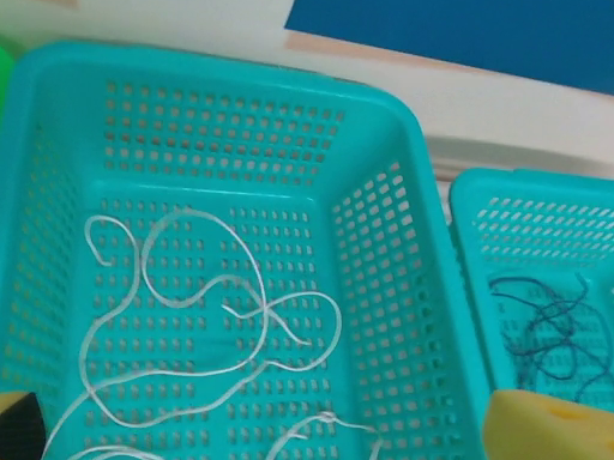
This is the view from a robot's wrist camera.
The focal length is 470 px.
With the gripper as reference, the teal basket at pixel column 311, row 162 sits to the right.
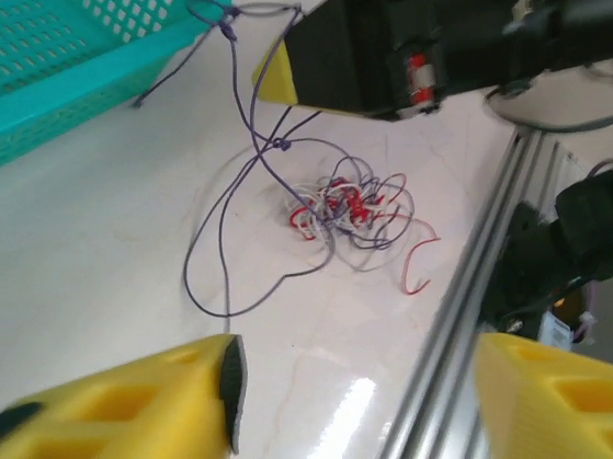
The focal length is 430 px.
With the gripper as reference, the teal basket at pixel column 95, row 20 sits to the left.
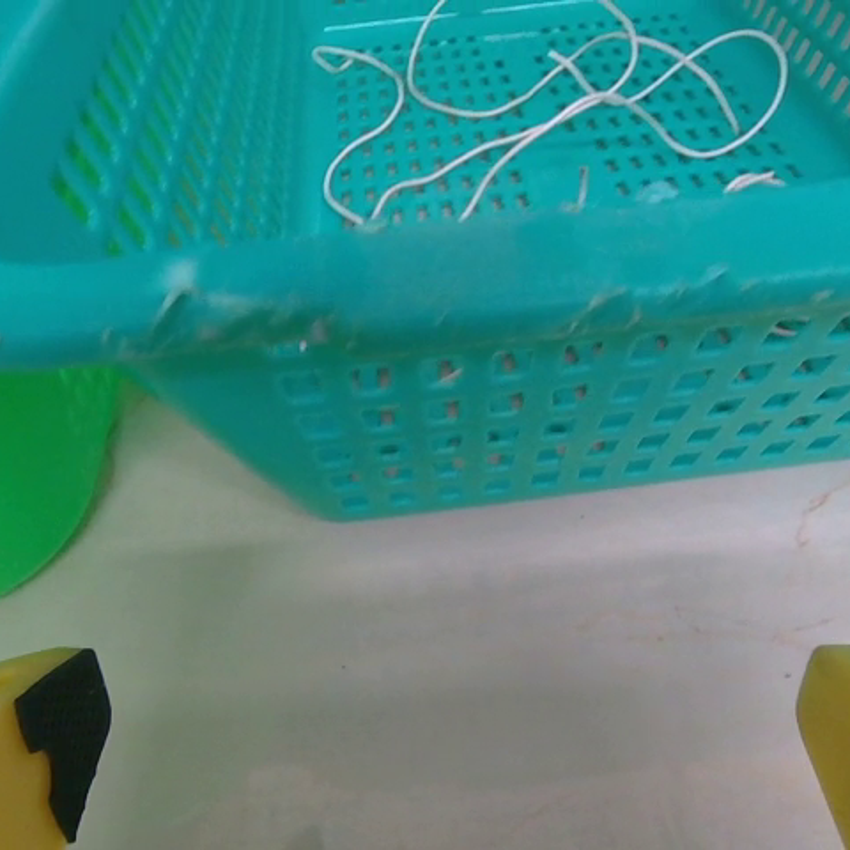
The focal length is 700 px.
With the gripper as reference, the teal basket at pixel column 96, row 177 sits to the left.
